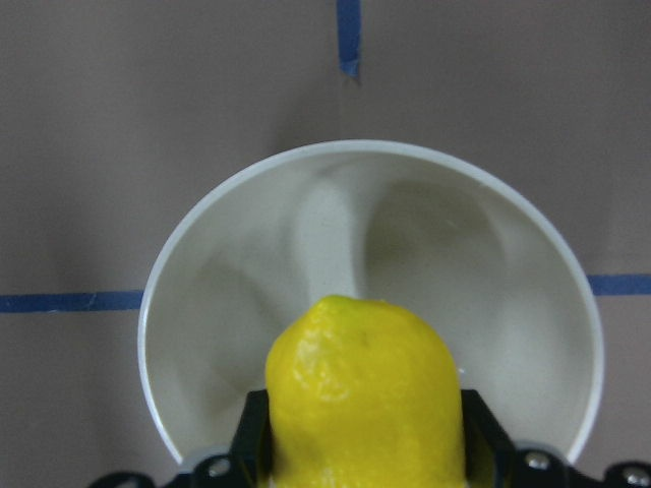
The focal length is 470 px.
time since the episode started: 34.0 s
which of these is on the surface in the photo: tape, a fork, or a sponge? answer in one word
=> tape
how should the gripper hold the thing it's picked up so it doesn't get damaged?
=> gently, without squeezing too hard
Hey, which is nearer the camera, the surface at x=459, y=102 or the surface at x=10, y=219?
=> the surface at x=459, y=102
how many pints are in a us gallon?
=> there are 8 pints in a us gallon.
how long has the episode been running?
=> the episode has been running for 34.0 seconds.
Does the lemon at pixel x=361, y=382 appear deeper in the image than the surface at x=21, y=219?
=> nope
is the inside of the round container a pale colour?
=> yes, it's whitish
